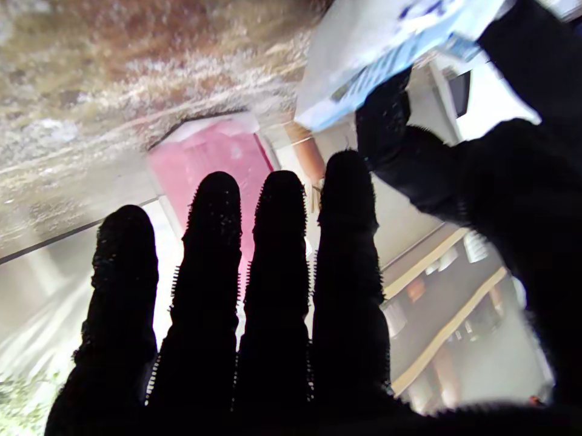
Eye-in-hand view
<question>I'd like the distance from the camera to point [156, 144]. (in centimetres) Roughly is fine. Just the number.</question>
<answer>19</answer>
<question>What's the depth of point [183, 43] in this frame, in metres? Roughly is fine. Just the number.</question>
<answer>0.10</answer>
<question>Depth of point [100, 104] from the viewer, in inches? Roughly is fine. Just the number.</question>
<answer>4</answer>
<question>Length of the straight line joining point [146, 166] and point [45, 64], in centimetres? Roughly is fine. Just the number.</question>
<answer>17</answer>
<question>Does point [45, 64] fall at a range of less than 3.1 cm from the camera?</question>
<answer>No.</answer>
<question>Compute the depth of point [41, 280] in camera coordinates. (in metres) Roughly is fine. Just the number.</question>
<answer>0.50</answer>
